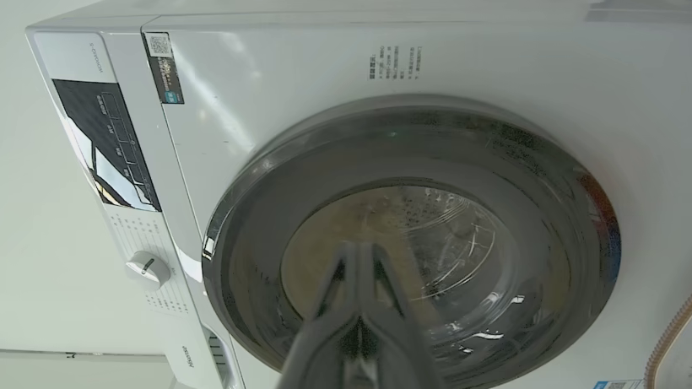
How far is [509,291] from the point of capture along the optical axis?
52.6cm

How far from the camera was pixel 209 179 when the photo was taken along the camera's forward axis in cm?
46.0

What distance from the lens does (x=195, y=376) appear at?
2.351 feet

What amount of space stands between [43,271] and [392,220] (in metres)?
1.42

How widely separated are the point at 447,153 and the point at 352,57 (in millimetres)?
122

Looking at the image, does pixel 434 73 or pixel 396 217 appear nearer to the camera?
pixel 434 73

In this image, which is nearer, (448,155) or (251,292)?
(448,155)

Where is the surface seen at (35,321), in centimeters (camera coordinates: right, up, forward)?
(-118.7, -48.5, 155.1)

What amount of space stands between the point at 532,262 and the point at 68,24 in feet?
1.74

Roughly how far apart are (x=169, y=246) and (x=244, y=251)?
0.421 feet

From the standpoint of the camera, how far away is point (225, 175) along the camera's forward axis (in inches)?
17.94

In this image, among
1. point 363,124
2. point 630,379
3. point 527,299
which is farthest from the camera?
point 630,379

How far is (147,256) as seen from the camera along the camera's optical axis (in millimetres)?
545

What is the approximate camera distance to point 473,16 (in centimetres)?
37.3

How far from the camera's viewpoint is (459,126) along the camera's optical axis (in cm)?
36.1

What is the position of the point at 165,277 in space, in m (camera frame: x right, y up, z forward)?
(-0.243, -0.111, 0.558)

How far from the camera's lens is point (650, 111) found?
39.9 centimetres

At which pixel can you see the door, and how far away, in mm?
(577, 210), 405 mm
